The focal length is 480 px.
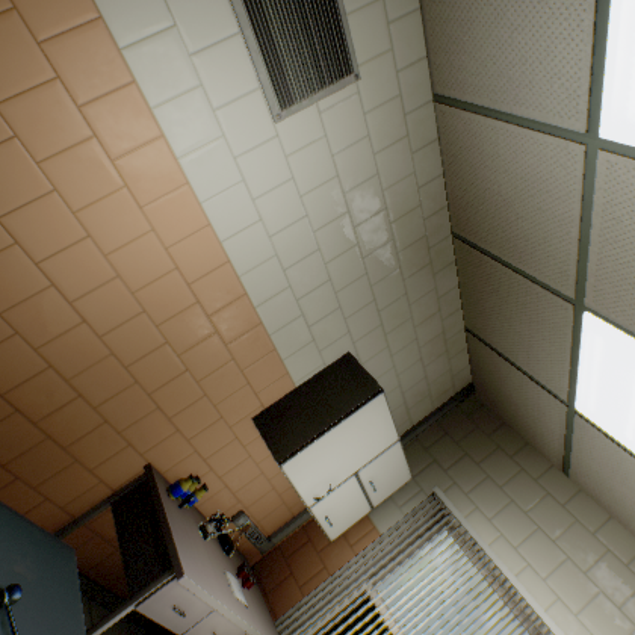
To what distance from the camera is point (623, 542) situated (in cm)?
367

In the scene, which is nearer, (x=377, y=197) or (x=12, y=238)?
(x=12, y=238)

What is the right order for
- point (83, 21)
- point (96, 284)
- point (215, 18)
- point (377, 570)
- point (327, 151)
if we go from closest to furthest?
point (83, 21) < point (215, 18) < point (96, 284) < point (327, 151) < point (377, 570)

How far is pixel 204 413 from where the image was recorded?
3087mm

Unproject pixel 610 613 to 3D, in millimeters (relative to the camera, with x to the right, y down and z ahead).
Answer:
(1911, 1898, 3454)

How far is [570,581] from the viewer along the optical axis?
362cm

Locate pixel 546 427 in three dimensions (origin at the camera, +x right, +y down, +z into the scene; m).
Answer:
(1.73, 0.80, 3.82)

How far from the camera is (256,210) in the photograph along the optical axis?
2.48m

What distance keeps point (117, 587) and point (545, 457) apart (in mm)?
3365

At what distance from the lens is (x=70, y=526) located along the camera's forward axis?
2961 mm

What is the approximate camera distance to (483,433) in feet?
14.7

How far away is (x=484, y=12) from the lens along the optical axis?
1983 millimetres

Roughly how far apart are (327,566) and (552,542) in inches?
67.3

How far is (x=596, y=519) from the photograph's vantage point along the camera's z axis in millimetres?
3808

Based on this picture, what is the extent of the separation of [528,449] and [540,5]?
11.6 feet

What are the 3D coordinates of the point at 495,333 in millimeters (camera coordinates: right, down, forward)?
(1312, 94, 3635)

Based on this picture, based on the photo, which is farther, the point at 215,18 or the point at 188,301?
the point at 188,301

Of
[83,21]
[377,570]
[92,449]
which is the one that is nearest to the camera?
[83,21]

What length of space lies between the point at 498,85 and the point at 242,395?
229 centimetres

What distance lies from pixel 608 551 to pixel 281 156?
11.6ft

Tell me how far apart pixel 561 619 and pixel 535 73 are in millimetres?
3455

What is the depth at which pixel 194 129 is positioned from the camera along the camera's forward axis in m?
2.09

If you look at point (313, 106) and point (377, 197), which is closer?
point (313, 106)
